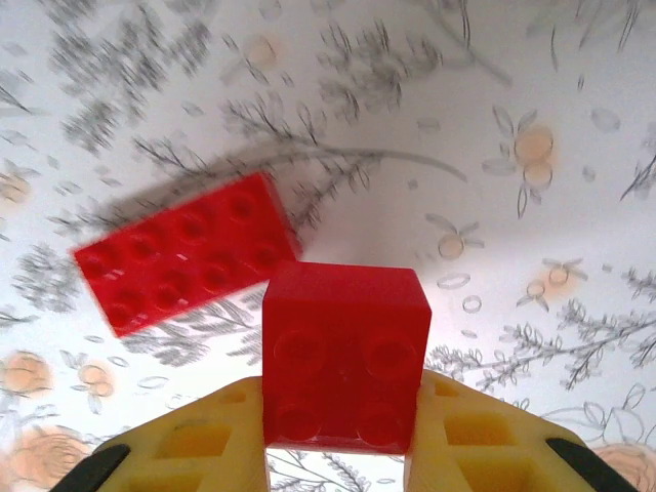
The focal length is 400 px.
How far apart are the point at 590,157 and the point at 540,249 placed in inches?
1.35

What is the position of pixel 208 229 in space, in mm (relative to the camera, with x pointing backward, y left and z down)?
(-118, 36, -5)

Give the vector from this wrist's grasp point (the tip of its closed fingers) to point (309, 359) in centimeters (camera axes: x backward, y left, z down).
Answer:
(1.7, 0.5, -1.4)

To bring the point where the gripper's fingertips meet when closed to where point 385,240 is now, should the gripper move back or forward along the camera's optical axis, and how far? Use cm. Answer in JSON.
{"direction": "forward", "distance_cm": 4.5}

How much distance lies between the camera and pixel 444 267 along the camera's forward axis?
14.0 cm

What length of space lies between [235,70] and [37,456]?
0.545 feet

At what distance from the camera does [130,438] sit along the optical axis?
65 millimetres

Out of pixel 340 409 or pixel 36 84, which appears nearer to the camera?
pixel 340 409

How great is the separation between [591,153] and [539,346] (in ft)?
0.230

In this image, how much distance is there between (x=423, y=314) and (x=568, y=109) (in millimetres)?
99

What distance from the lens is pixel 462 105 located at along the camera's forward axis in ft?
0.423

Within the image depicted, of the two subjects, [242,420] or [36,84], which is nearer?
[242,420]

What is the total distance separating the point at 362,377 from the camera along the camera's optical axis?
7.8cm

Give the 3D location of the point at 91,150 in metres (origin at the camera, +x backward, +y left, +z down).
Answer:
(-0.133, 0.080, -0.032)

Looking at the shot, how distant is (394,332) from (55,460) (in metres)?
0.161

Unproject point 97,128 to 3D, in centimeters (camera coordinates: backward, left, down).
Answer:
(-13.1, 7.7, -3.9)

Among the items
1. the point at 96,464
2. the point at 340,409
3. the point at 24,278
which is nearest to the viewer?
the point at 96,464

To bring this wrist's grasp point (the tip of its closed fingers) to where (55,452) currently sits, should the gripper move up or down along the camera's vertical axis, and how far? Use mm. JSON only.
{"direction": "down", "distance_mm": 46}

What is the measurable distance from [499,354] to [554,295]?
0.094 ft

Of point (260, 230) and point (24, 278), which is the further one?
point (24, 278)

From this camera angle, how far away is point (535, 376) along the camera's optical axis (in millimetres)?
148

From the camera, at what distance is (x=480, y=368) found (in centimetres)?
14.7

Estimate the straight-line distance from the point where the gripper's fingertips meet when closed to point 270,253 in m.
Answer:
0.047

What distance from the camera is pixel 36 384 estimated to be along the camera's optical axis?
15.0cm

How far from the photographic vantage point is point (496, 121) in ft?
0.426

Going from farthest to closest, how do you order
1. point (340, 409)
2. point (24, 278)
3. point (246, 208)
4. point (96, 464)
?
1. point (24, 278)
2. point (246, 208)
3. point (340, 409)
4. point (96, 464)

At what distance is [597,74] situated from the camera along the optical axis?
0.127 metres
